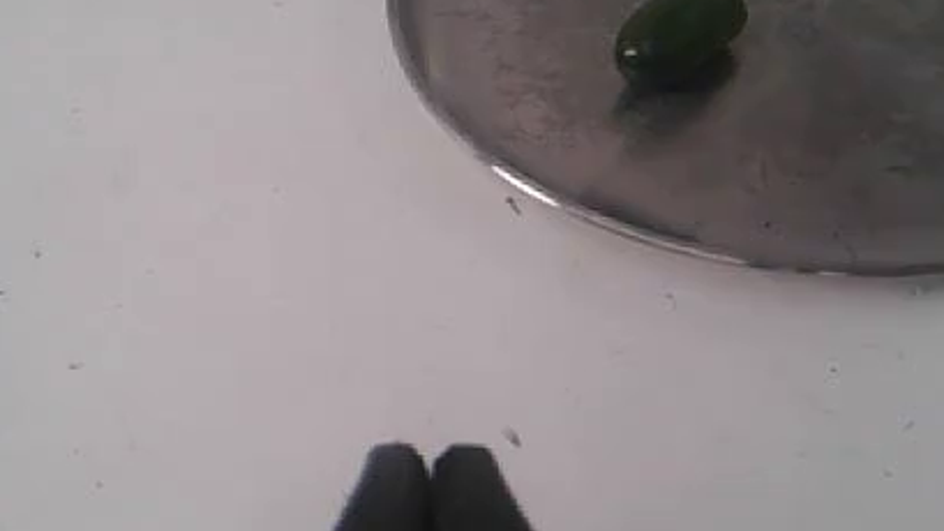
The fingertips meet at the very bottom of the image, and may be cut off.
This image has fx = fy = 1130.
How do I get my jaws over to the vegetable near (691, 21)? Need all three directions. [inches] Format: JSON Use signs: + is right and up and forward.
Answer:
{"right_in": 3, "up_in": 1, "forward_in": 9}
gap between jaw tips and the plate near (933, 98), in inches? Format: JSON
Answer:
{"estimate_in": 10}
